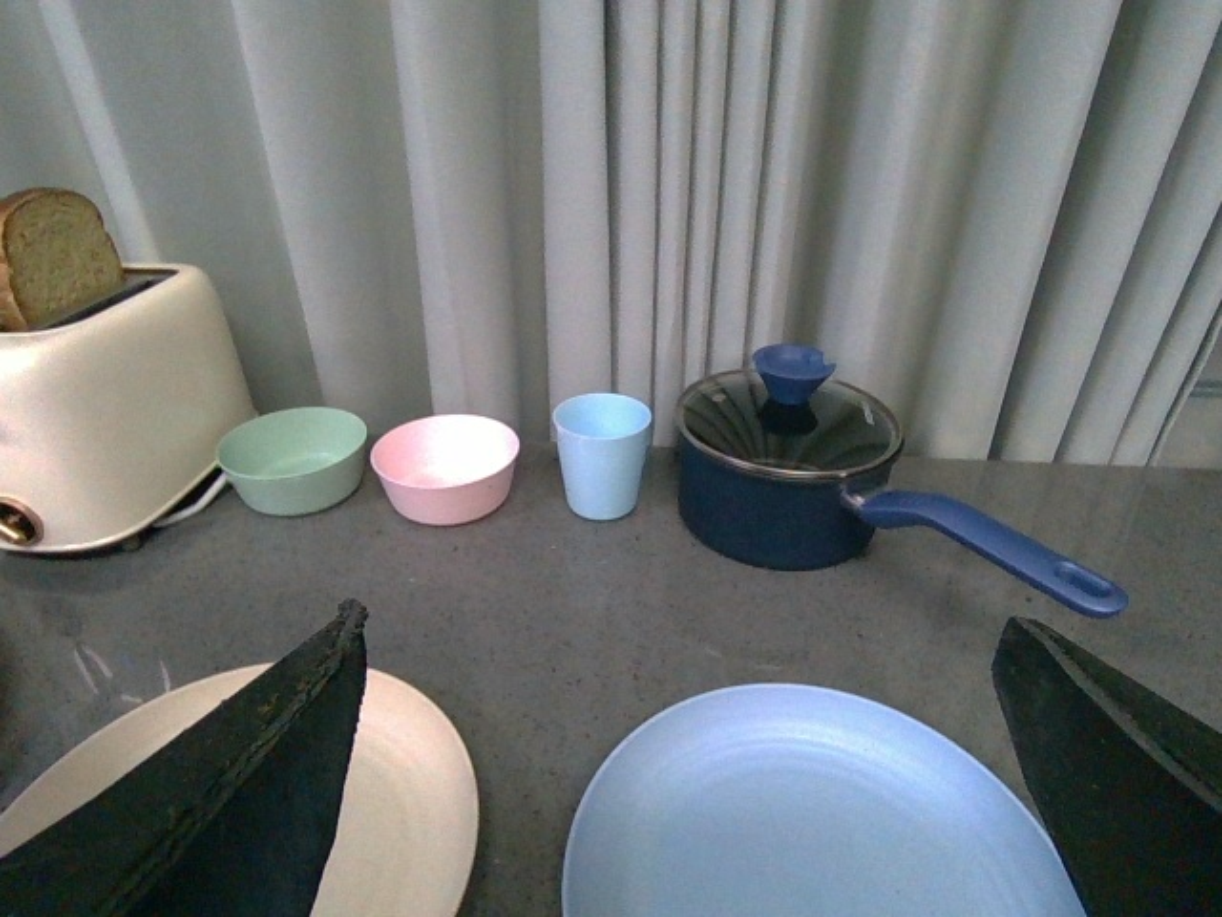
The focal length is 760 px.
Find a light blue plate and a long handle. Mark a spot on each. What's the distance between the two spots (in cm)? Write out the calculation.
Light blue plate: at (778, 801), depth ≈ 38.2 cm
Long handle: at (1037, 564), depth ≈ 41.4 cm
Gap across the image ≈ 18.9 cm
Depth gap = 41.4 − 38.2 = 3.2 cm
Distance = √(gap across the image² + depth gap²) = √(18.9² + 3.2²) = 19.2 cm
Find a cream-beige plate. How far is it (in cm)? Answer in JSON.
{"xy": [409, 812], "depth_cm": 36.8}
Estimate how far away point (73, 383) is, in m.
0.507
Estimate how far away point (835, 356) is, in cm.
66.6
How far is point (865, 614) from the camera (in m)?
0.513
